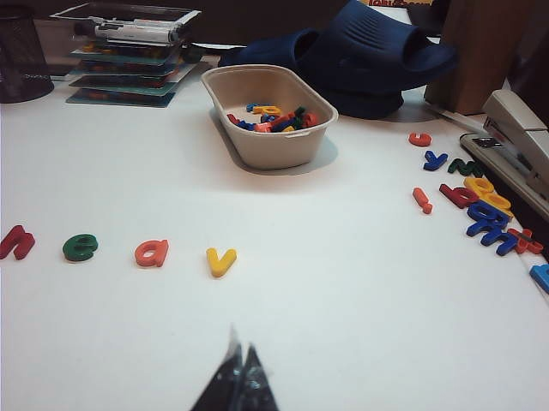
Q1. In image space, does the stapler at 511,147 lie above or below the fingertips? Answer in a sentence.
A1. In the image, the stapler at 511,147 is above the fingertips.

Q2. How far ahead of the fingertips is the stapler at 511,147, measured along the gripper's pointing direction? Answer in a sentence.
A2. The gripper's remaining advance to be level with the stapler at 511,147 is 30.8cm.

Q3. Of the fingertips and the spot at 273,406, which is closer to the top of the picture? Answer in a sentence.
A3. The fingertips are closer to the top edge than the spot at 273,406.

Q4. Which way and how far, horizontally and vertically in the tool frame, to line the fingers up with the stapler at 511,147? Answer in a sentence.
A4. The alignment correction needed for the stapler at 511,147 in the gripper's own frame is 23.6cm right and 7.6cm down.

